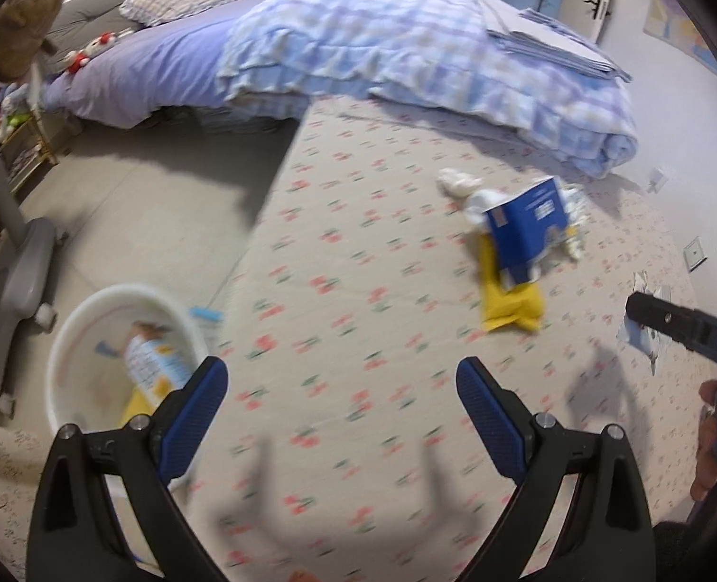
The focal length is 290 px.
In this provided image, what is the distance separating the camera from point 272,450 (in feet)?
0.516

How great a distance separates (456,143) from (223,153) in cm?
69.6

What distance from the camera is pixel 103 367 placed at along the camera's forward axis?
22.2cm

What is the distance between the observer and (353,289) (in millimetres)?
217

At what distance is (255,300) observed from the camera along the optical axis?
0.204m

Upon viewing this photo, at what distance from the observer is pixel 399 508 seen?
5.78 inches

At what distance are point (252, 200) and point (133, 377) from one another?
0.536 m

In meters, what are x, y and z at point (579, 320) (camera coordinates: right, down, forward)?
(0.219, 0.031, 0.227)

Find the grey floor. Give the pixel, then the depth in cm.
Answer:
(140, 209), 61.2 cm

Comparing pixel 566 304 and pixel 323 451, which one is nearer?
pixel 323 451

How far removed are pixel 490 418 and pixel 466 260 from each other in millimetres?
181

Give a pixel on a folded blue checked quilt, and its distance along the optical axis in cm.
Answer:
(401, 49), 28.3 cm

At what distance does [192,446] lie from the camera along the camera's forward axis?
0.071m

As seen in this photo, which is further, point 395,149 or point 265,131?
point 265,131

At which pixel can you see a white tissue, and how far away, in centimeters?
[455, 181], 26.6 centimeters

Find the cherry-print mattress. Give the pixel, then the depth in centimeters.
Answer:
(343, 267), 22.5 centimeters

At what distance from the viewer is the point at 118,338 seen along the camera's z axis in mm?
235

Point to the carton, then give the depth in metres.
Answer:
(528, 228), 0.188 metres

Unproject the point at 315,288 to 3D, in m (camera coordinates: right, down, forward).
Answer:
(-0.032, -0.002, 0.214)

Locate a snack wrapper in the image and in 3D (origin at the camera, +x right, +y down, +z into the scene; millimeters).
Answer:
[156,362], at (-178, 66, 210)

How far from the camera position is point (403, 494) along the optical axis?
152 millimetres

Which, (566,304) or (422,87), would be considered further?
(422,87)

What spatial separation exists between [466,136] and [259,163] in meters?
0.580
